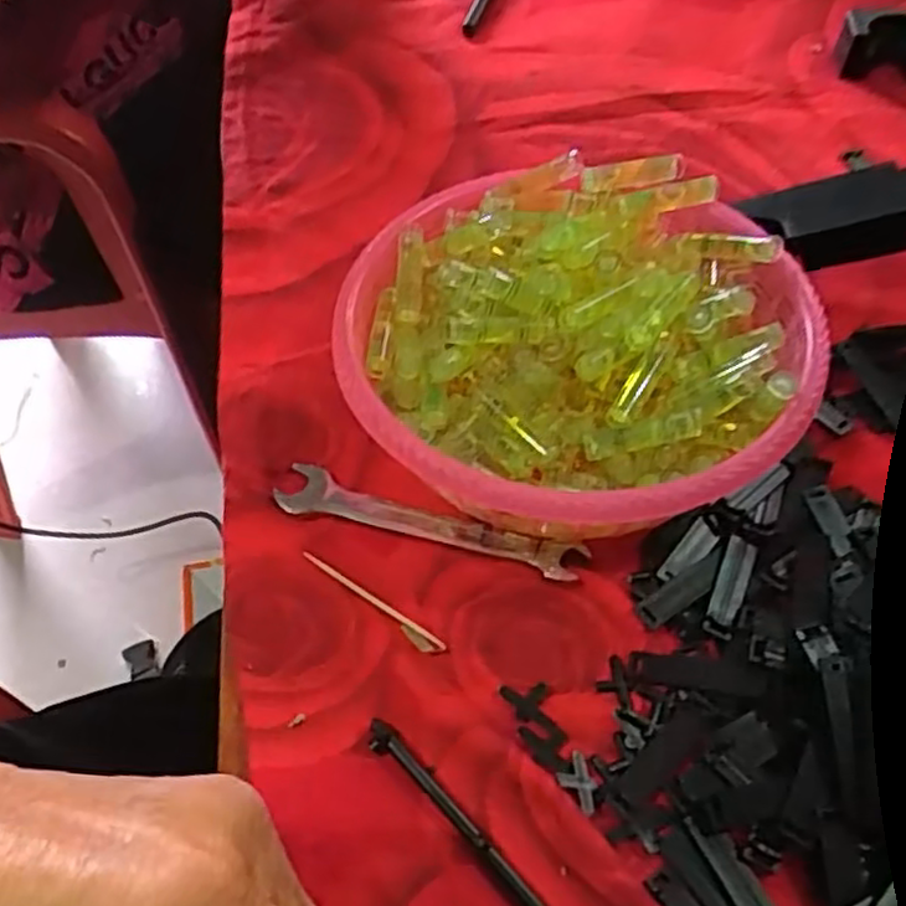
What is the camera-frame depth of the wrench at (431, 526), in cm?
31.9
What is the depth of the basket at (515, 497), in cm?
32.5
